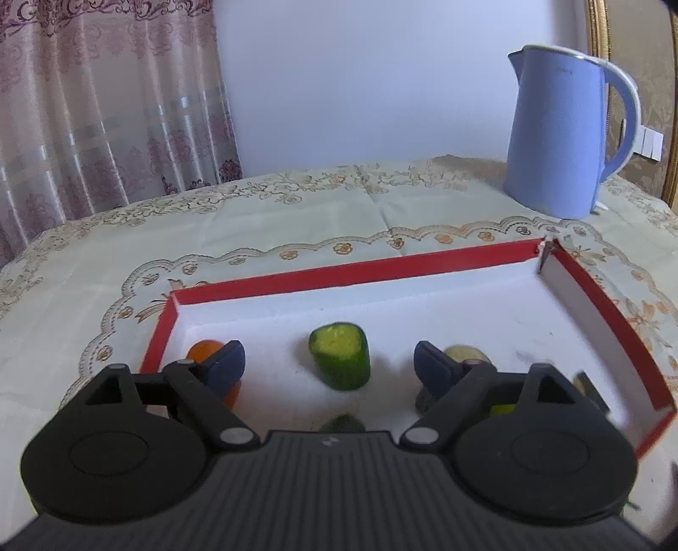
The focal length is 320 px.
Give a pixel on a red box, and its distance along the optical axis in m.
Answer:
(356, 269), 0.227 m

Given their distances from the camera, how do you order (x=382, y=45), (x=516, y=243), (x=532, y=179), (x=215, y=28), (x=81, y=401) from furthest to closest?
(x=215, y=28), (x=382, y=45), (x=532, y=179), (x=516, y=243), (x=81, y=401)

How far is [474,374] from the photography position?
87 mm

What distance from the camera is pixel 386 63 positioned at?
32.75 inches

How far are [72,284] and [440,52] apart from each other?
1.050 m

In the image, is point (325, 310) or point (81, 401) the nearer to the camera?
point (81, 401)

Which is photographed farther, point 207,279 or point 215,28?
point 215,28

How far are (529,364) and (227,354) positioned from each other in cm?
18.7

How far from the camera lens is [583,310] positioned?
0.617 feet

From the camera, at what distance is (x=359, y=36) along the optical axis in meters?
0.795

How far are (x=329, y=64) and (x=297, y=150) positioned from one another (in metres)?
0.342

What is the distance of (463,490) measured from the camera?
0.142ft

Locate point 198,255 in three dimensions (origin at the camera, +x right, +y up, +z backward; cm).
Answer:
(-14.4, 1.5, -32.4)

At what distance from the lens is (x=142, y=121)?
76.1 cm

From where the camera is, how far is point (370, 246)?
0.309m

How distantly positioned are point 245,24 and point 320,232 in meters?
1.014

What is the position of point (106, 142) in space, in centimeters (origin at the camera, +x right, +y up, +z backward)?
(-61.4, 34.6, -65.2)

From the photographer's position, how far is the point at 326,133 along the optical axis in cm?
103.5
